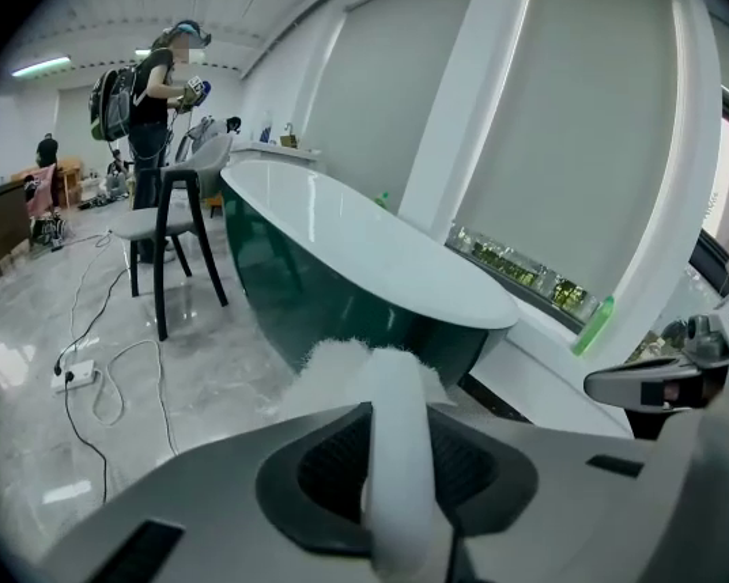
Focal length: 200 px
Along the viewing direction, how far away is the spot at (301,223)?
Close to 96.8 cm.

farther from camera: the spot at (395,328) or the spot at (570,227)?
Probably the spot at (570,227).

Looking at this photo, what's the depth of the spot at (541,383)?
Somewhere near 54.3 cm.

Please verify whether the lens is less than 30 cm from the spot at (543,189).
no

Q: distance between the spot at (395,328) and the spot at (543,189)?
Best guess: 85.3 cm.

Between the spot at (208,416) and the spot at (561,330), which is nearer the lens?
Closer: the spot at (208,416)

